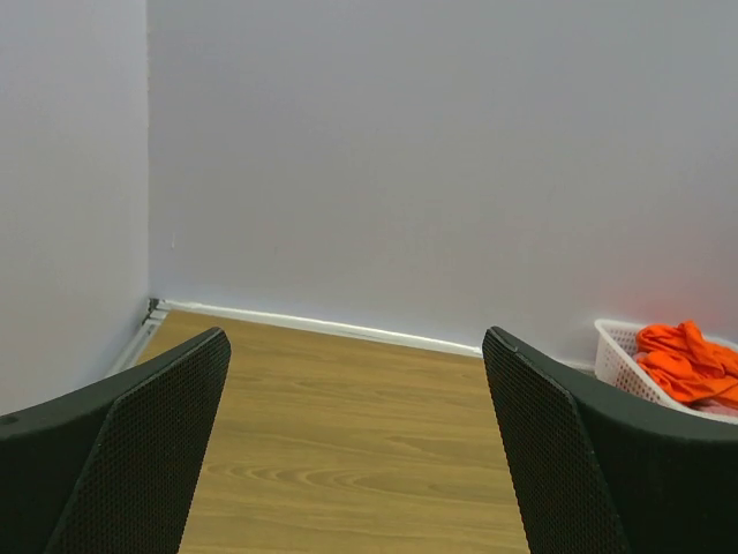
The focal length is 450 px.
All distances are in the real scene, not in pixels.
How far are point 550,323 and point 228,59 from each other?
28.51 inches

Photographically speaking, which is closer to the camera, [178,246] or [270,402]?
[270,402]

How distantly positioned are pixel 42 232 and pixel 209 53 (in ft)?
1.133

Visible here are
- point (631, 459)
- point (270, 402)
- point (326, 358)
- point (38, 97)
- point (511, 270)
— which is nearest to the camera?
point (631, 459)

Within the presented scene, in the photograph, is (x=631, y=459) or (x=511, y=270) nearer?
(x=631, y=459)

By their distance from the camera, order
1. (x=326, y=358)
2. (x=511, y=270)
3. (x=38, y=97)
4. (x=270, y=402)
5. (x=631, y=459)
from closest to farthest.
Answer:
(x=631, y=459)
(x=38, y=97)
(x=270, y=402)
(x=326, y=358)
(x=511, y=270)

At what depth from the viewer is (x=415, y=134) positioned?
0.701m

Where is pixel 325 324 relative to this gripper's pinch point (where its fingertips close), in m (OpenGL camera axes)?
(-0.080, -0.060, -0.683)

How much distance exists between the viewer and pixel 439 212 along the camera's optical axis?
763mm

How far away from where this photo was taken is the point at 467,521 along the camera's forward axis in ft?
1.723

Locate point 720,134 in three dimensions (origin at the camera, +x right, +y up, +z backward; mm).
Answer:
(570, 244, -732)

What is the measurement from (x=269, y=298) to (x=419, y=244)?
286mm

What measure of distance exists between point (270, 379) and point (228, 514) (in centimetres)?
22.2

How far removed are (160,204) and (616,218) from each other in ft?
2.541

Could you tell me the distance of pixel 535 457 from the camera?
10.3 cm

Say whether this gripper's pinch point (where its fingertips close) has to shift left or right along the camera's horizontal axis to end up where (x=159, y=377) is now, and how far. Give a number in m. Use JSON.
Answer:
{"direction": "left", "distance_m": 0.043}

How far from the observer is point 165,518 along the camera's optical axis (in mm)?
105

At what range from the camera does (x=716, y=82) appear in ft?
2.279

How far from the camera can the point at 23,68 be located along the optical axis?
1.272 ft

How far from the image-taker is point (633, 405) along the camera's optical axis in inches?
3.28

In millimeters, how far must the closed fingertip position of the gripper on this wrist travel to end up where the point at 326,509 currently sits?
422

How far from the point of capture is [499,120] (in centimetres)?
70.0

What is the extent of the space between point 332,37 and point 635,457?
2.252 feet

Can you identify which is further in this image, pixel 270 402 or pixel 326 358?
pixel 326 358

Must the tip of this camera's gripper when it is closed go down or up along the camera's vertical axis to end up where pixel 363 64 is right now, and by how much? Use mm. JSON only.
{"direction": "up", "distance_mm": 334}

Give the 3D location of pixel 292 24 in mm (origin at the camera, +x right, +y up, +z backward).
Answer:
(-112, 359, -622)

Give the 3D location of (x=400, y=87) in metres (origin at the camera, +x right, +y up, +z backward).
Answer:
(0.042, 0.292, -0.669)
